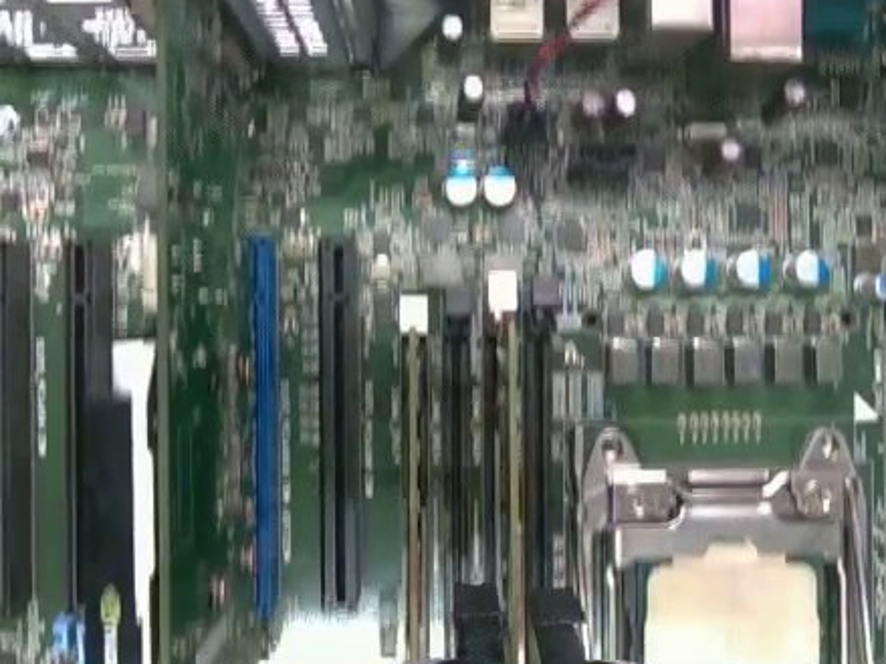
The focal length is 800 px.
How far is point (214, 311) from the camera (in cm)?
15.5
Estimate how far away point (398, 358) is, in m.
0.201
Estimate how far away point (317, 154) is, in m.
0.202
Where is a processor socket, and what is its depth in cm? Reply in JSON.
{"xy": [727, 598], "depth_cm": 19.6}
